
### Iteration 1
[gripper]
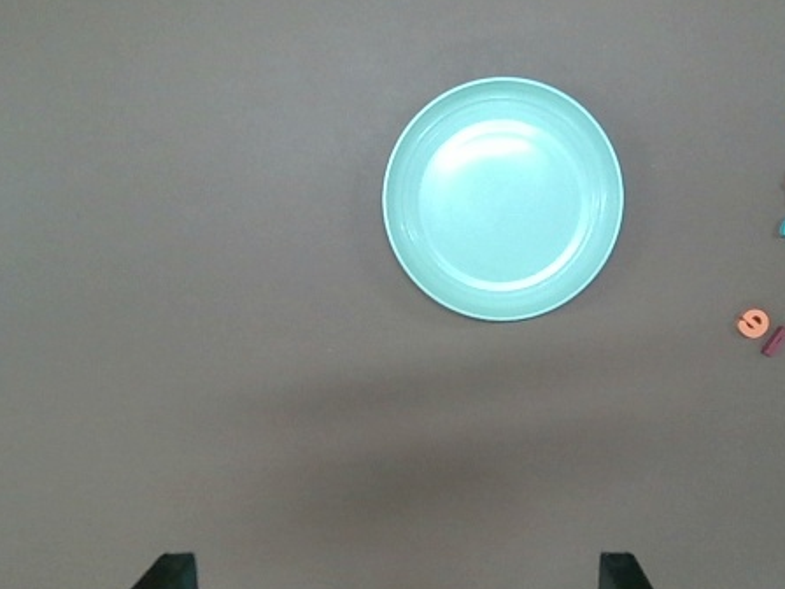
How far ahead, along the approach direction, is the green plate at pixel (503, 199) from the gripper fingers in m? 0.42
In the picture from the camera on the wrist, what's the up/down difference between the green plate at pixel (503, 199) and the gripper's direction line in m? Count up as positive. 0.12

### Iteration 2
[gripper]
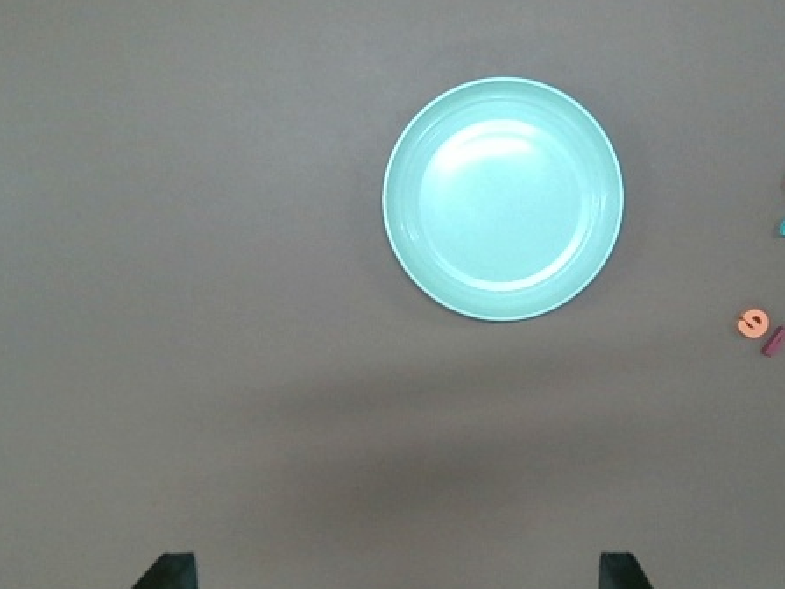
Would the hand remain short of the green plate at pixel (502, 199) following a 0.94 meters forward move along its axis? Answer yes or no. no

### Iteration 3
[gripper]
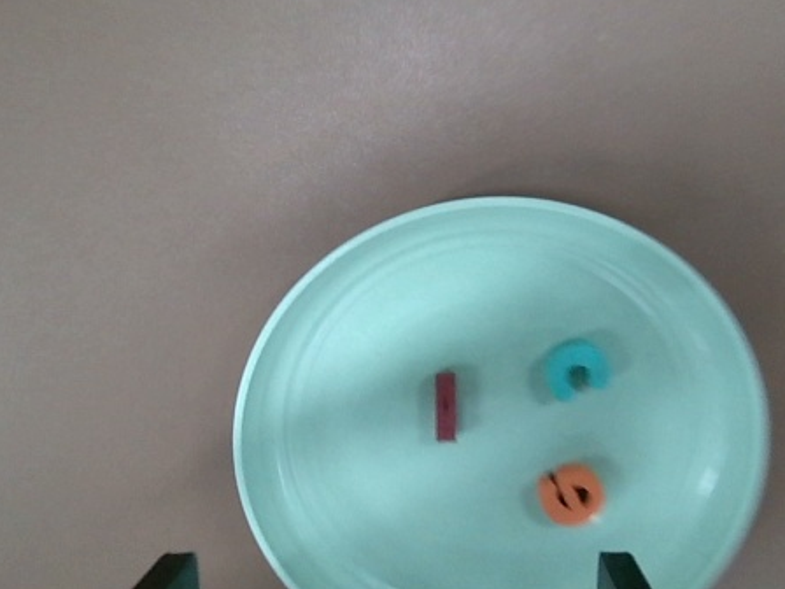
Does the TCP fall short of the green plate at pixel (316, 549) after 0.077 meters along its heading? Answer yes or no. yes

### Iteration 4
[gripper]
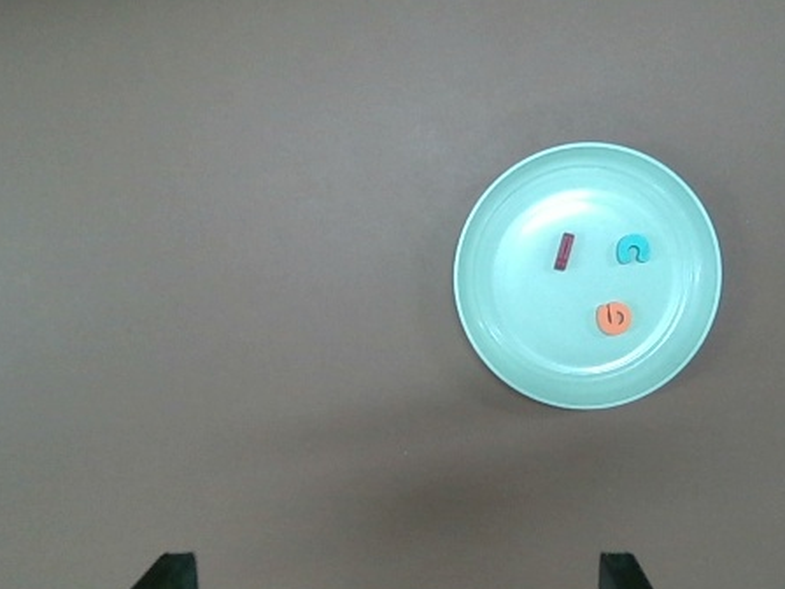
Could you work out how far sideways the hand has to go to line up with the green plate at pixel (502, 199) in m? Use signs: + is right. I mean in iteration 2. 0.06
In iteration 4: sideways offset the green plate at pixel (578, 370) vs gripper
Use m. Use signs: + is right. 0.11
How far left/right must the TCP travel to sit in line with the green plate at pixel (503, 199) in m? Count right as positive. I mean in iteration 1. 0.06
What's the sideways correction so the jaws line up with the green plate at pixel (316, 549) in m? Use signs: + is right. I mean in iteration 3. -0.04
